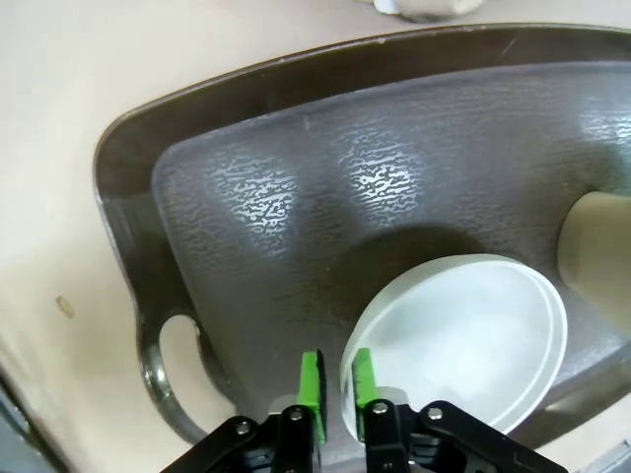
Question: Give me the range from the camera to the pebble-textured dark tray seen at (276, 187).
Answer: 7 in

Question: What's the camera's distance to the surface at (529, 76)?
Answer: 7 in

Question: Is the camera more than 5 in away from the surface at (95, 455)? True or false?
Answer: true

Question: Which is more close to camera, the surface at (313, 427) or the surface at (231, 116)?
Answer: the surface at (313, 427)

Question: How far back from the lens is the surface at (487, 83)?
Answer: 7 in

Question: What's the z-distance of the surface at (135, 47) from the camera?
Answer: 5 in

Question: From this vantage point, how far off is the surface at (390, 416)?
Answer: 4 in

